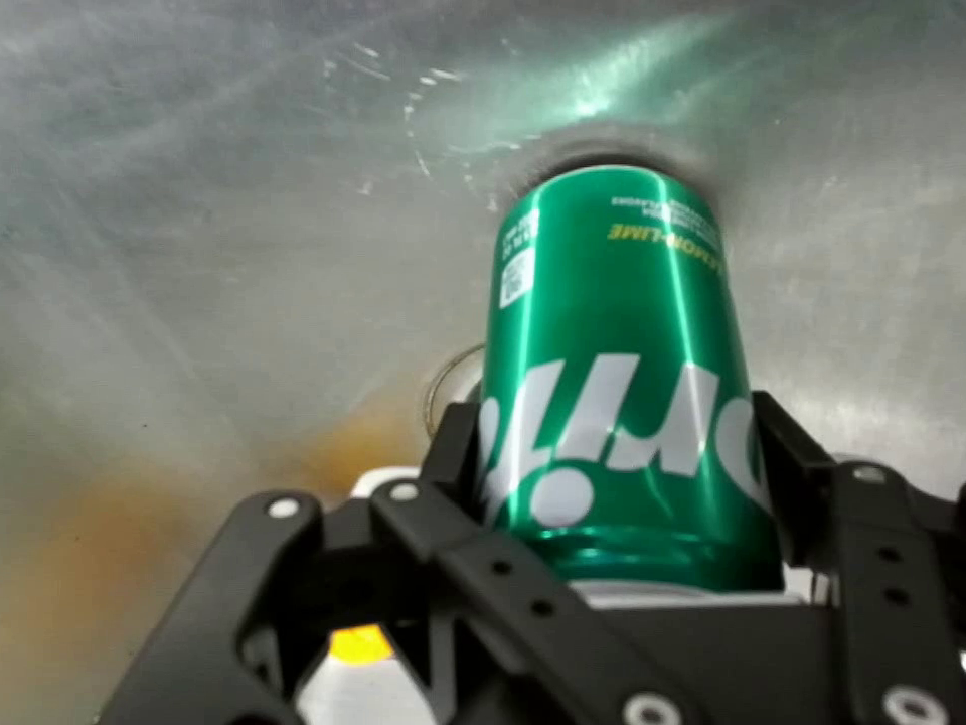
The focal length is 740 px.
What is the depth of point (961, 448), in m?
0.207
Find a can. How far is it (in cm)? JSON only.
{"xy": [617, 322], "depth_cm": 13.0}
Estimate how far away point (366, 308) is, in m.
0.214
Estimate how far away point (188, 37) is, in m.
0.161
